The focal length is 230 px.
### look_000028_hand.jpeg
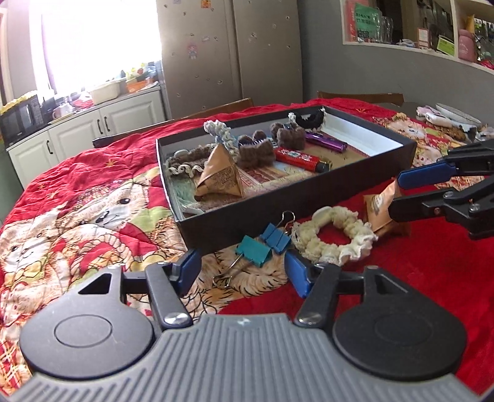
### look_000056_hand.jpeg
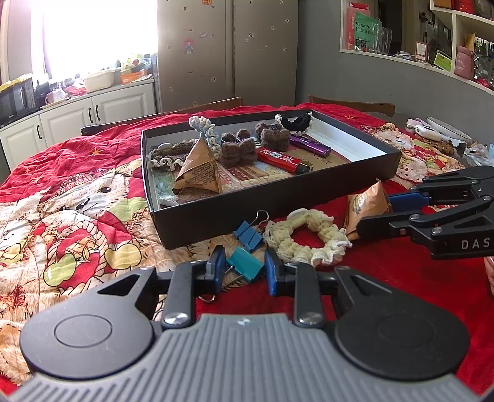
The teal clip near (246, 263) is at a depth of 153 mm.
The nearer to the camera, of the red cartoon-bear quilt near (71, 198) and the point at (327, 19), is the red cartoon-bear quilt near (71, 198).
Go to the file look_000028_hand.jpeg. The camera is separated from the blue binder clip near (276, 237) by 184 mm.
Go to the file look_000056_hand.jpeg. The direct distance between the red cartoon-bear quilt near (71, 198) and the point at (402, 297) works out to 325 mm.
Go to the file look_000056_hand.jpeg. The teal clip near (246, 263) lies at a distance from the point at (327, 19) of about 1549 mm.
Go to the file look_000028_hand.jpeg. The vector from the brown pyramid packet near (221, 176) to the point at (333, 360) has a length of 195 mm.
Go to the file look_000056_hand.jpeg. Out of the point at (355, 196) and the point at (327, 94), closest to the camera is the point at (355, 196).
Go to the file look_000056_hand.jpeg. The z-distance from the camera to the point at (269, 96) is 1404 mm.
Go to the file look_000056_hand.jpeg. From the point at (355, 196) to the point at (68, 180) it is 366 mm.
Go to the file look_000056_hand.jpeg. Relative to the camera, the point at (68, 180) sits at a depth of 265 mm.
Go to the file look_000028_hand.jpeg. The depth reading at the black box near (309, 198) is 198 mm.
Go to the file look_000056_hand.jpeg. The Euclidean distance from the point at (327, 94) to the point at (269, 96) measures 381 mm.
